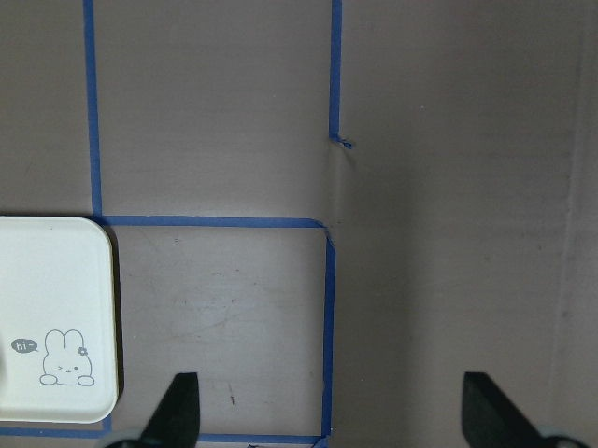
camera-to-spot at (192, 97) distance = 42.8 cm.
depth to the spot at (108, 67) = 42.5 cm.
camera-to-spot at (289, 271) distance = 45.1 cm.
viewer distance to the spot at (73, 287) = 45.5 cm.
